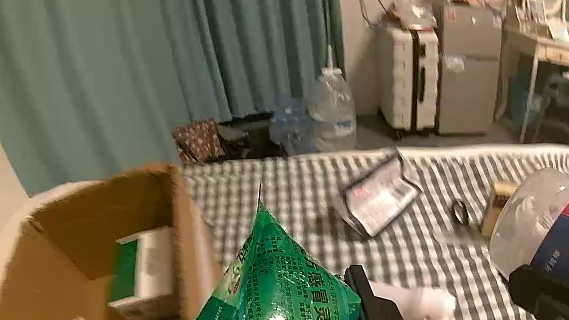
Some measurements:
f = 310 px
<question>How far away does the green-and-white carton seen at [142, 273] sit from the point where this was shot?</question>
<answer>Depth: 273 mm.</answer>
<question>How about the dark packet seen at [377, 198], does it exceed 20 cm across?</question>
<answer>no</answer>
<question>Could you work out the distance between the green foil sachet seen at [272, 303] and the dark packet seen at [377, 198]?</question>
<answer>roughly 330 mm</answer>
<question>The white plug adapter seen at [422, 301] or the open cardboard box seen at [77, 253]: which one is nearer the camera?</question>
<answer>The nearer one is the white plug adapter.</answer>
